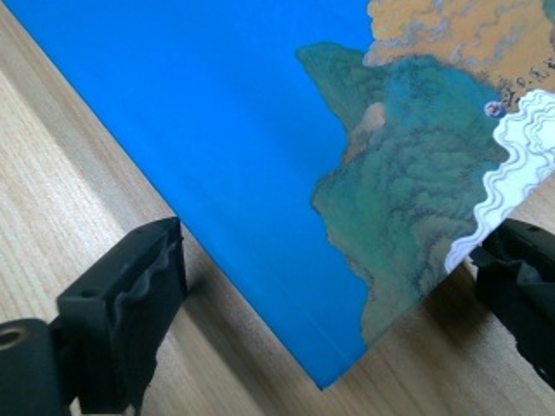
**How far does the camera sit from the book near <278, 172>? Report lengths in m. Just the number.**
0.081

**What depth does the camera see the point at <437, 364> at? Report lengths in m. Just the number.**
0.094

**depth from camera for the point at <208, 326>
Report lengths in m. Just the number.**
0.100

